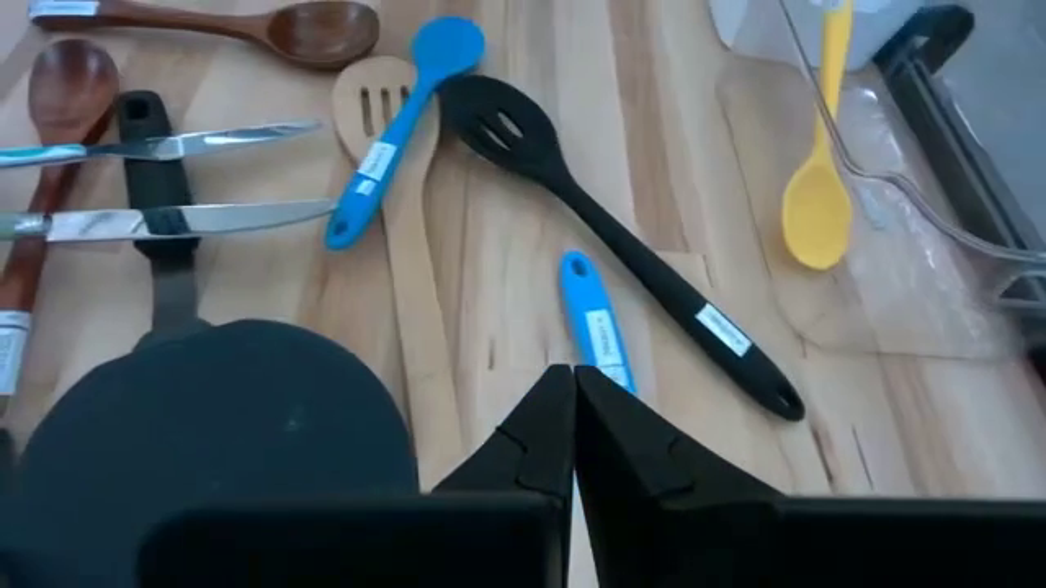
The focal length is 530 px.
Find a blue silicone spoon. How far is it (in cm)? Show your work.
Pixel: (585, 301)
Edges: (574, 333), (616, 319)
Size in pixels = sqrt((616 - 574)**2 + (333 - 319)**2) = 44 px
True size ~ 2.2 cm
Depth = focal length * true size / size in pixels = 530 * 2.2 / 44 = 26.5 cm
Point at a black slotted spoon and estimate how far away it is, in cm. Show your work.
Pixel: (502, 124)
Edges: (452, 80), (789, 380)
Size in pixels = sqrt((789 - 452)**2 + (380 - 80)**2) = 451 px
True size ~ 25.5 cm
Depth = focal length * true size / size in pixels = 530 * 25.5 / 451 = 30.0 cm
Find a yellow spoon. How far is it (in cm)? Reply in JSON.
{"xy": [814, 213], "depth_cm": 30.9}
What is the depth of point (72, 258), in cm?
24.9
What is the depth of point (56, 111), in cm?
27.7
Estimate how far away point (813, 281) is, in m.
0.306
